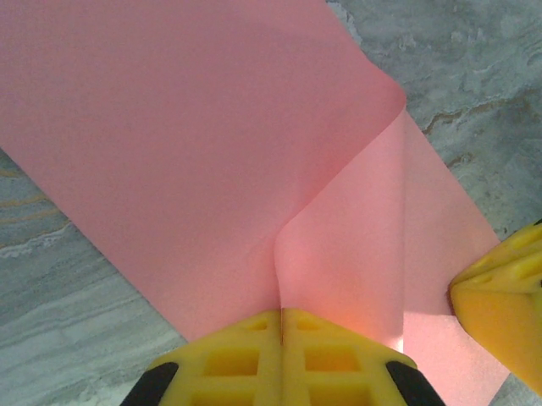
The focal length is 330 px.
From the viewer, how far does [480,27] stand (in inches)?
4.93

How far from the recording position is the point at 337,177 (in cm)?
10.2

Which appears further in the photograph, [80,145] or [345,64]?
[345,64]

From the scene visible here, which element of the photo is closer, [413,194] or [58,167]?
[58,167]

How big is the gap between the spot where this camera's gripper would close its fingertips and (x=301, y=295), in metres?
0.01

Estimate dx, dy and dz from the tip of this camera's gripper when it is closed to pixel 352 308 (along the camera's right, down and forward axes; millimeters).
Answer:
(22, -4, 6)

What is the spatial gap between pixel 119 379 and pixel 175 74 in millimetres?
81

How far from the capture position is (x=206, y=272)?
89 mm

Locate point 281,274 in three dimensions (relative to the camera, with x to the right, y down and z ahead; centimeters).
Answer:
(0.2, 2.0, 9.4)

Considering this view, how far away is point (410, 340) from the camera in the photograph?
0.11 metres

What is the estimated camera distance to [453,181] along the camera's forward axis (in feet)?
0.38

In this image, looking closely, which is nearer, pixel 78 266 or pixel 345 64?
pixel 78 266

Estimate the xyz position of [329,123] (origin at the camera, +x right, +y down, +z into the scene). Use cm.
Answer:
(1.7, -2.5, 10.3)

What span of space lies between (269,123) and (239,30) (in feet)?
0.10

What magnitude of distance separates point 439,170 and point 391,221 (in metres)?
0.03

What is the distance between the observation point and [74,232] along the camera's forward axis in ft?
0.27

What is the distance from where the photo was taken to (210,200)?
0.299ft

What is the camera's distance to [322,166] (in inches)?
3.99

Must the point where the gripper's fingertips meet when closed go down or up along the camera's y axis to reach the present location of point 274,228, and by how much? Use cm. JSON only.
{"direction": "up", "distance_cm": 2.8}

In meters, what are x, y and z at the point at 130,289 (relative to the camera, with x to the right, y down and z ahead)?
(-0.037, 0.022, 0.085)

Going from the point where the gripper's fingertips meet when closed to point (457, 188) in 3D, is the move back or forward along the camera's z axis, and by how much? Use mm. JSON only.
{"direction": "forward", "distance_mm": 24}

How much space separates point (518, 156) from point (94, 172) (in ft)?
0.48

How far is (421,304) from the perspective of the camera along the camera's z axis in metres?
0.11

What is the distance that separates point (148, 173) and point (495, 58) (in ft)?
0.44
